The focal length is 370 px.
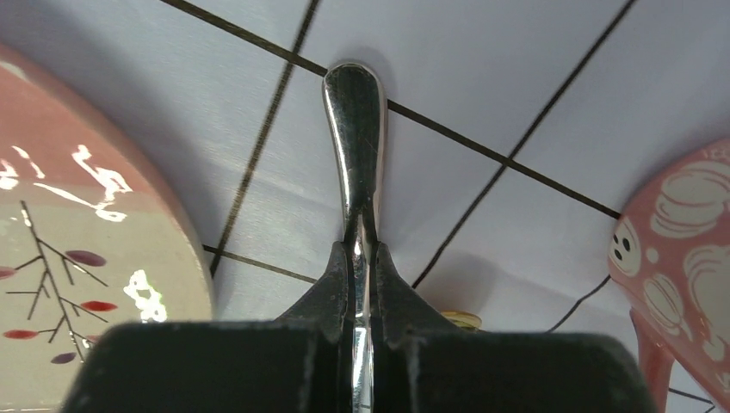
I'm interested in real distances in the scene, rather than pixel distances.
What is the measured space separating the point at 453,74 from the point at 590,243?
10.0cm

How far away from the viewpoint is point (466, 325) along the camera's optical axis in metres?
0.15

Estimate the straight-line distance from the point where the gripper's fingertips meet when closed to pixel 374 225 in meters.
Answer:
0.02

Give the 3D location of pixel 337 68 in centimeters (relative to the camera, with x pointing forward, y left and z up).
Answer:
(11.0, 0.9, 4.1)

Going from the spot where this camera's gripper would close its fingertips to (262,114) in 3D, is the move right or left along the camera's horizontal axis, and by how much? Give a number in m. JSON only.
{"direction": "left", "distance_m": 0.032}

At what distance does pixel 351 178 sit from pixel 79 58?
8.7 cm

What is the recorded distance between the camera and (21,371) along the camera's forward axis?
17.0cm

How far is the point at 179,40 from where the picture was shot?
0.345 feet

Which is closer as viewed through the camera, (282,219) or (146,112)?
(146,112)

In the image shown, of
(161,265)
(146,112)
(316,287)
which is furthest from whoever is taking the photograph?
(161,265)

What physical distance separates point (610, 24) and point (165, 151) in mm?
146

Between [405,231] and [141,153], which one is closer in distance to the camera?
[141,153]

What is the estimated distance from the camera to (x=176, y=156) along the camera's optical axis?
0.408ft

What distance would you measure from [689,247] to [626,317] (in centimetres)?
8.9

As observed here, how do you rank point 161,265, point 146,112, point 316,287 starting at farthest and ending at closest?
point 161,265
point 146,112
point 316,287

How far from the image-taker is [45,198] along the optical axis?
4.81 inches

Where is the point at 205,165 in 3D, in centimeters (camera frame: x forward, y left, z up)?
(12.7, 5.6, 1.4)

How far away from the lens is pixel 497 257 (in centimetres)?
16.0

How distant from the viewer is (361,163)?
123mm

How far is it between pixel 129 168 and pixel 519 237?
14.5cm

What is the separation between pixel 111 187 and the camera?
0.399ft

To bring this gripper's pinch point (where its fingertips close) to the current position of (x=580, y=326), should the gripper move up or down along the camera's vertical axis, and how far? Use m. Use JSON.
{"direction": "down", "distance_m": 0.045}

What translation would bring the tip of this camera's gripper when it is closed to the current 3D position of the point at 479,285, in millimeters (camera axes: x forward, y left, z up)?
(19, -52, -19)

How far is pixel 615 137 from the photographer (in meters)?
0.13

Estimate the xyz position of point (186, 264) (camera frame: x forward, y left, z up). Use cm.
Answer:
(14.0, 6.9, -2.2)

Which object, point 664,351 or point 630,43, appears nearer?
point 630,43

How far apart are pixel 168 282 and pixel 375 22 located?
0.403ft
